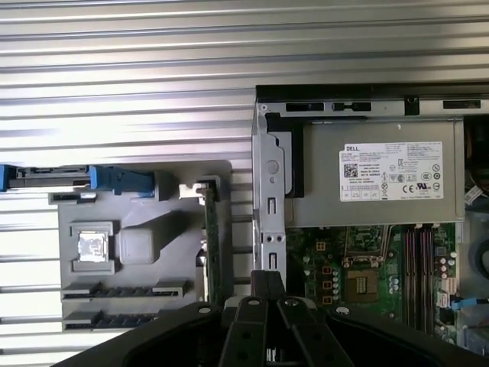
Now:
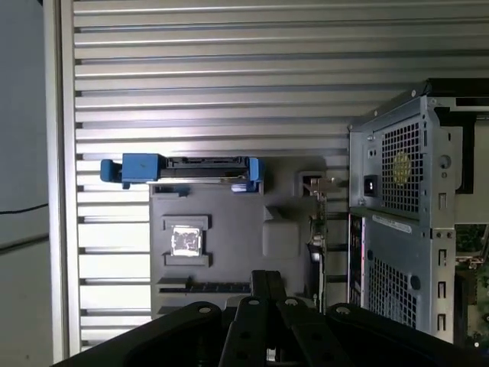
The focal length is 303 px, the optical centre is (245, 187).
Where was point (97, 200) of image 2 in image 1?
[7, 209]
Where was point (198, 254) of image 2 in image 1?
[104, 259]
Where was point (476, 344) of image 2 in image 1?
hidden
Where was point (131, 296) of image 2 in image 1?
[44, 302]
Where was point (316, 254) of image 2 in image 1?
[202, 258]
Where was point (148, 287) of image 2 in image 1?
[58, 293]
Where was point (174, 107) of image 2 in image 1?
[81, 115]
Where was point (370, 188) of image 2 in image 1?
hidden
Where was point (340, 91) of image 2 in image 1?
[243, 95]
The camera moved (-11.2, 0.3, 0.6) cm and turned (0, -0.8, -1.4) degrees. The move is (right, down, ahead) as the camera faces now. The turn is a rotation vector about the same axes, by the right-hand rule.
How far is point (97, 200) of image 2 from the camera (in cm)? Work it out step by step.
Match in image 1: (7, 209)
Lens distortion: small
With the camera's turn undone = (7, 209) rotated by (0, 0.8, 1.4) degrees = (13, 203)
Disparity in x = 13 - 97 = -84 px
Pixels from centre = 13 - 245 = -232 px
Depth = (focal length · move right - pixels from centre · move ahead) / disparity = (303 · (-11.2) - (-232) · 0.6) / (-84) = (-3393.6 - (-139.2)) / (-84) = -3254.4 / (-84) = 38.7 cm
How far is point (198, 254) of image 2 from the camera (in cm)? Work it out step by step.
Match in image 1: (104, 259)
Lens distortion: small
With the camera's turn undone = (104, 259) rotated by (0, 0.8, 1.4) degrees = (107, 255)
Disparity in x = 107 - 198 = -91 px
Pixels from centre = 107 - 245 = -138 px
Depth = (focal length · move right - pixels from centre · move ahead) / disparity = (303 · (-11.2) - (-138) · 0.6) / (-91) = (-3393.6 - (-82.8)) / (-91) = -3310.8 / (-91) = 36.4 cm
